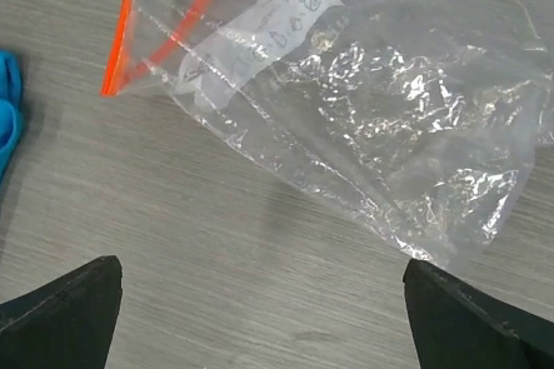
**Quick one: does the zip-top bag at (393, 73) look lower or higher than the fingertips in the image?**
The zip-top bag at (393, 73) is higher in the image.

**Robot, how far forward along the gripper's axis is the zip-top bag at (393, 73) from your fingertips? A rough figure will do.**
Roughly 186 mm.

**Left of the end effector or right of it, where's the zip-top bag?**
Right, no doubt.

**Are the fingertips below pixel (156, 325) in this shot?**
No.

